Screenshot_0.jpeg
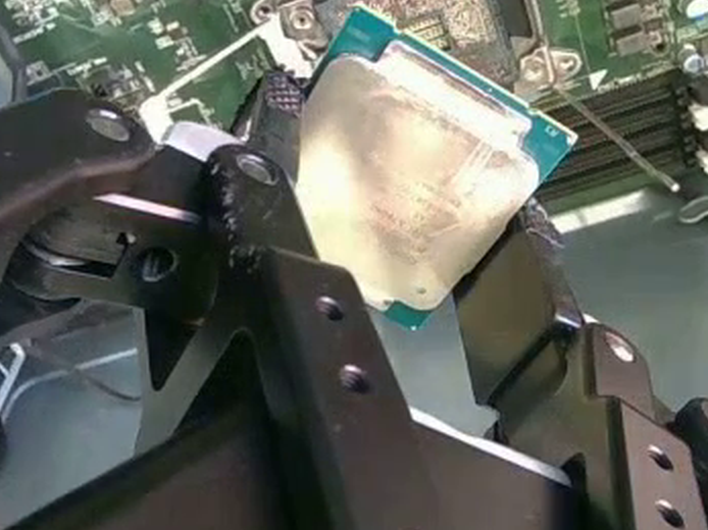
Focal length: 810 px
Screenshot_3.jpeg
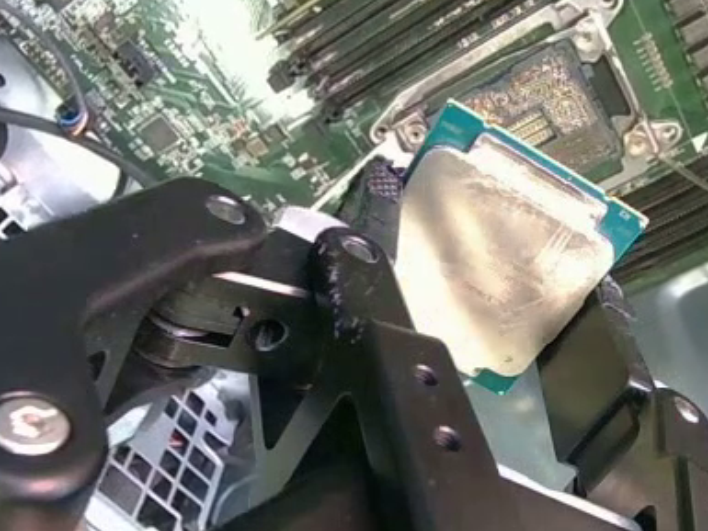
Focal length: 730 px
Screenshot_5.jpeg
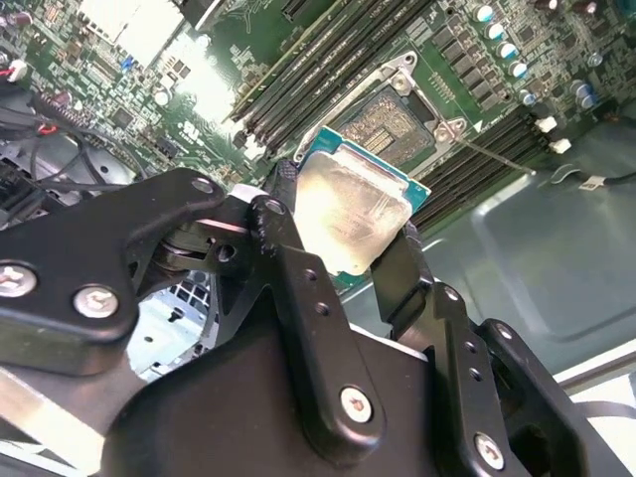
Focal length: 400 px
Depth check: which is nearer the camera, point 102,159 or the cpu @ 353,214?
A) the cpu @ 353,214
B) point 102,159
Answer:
A) the cpu @ 353,214
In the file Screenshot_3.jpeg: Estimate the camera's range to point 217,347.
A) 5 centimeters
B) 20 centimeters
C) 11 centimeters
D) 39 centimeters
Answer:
C) 11 centimeters
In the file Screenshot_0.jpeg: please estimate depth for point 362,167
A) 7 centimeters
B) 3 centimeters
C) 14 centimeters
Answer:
C) 14 centimeters
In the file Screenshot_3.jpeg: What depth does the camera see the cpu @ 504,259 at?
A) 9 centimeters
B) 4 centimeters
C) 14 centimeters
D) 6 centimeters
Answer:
C) 14 centimeters
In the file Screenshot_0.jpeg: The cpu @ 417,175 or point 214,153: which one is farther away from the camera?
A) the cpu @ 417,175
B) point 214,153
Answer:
A) the cpu @ 417,175
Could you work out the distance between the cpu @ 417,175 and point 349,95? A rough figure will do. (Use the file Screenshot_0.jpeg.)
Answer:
2 centimeters
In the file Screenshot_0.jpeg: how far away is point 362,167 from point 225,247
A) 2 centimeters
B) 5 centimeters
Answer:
B) 5 centimeters
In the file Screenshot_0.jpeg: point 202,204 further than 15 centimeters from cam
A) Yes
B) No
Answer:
B) No
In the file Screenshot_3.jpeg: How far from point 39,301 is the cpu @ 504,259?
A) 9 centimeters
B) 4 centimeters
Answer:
A) 9 centimeters
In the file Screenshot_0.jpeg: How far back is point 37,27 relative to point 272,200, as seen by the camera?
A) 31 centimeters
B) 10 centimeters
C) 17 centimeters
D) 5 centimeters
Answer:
C) 17 centimeters
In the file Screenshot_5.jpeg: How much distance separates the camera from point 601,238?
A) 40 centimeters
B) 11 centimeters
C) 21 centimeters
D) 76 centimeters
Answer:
C) 21 centimeters
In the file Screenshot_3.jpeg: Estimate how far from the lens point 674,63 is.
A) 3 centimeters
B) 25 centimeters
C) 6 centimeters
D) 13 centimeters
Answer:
B) 25 centimeters
